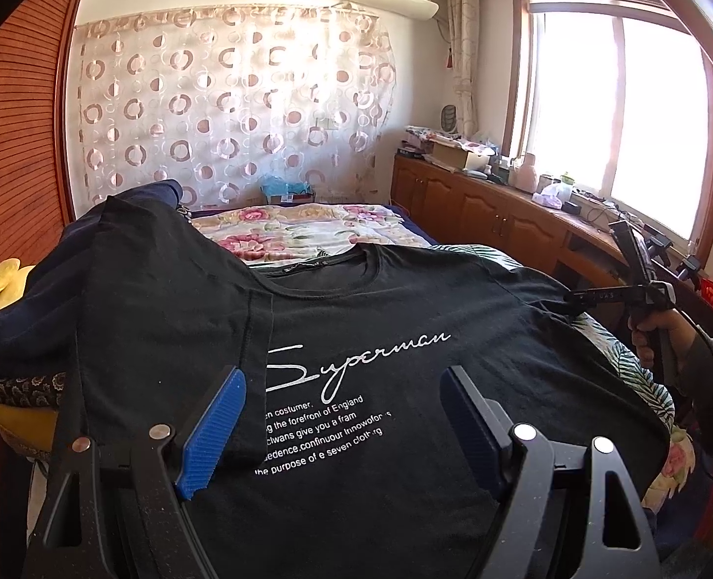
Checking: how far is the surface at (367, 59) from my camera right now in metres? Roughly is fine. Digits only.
1.7
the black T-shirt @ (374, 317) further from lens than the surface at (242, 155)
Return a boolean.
false
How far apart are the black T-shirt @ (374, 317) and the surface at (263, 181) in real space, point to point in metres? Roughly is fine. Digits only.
1.8
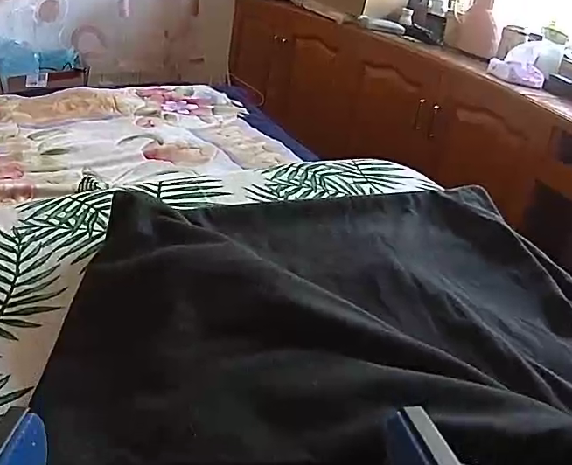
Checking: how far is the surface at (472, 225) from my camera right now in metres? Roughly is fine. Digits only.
0.4
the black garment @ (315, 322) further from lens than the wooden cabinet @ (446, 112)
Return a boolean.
false
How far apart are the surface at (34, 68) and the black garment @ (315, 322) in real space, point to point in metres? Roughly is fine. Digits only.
1.7
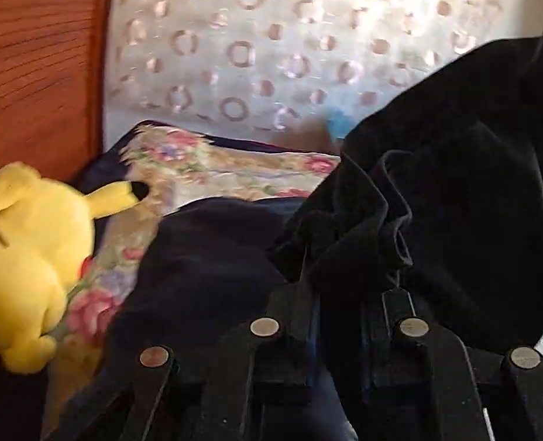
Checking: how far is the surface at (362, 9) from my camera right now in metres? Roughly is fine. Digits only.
1.6
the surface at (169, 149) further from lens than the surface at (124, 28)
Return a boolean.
false
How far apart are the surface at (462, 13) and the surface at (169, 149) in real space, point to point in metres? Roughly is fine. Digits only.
1.7
